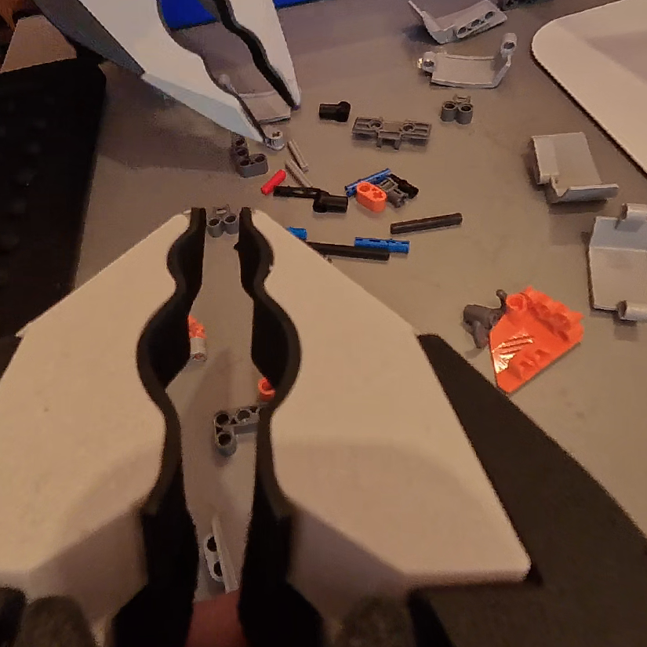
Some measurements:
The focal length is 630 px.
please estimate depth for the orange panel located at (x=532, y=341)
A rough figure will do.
10 inches
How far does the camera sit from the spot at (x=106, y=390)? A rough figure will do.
3 inches
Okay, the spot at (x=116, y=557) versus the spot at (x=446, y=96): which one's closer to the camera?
The spot at (x=116, y=557)
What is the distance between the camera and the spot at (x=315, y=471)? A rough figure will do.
3 inches
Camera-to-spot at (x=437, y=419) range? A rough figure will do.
3 inches
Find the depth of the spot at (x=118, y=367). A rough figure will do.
3 inches
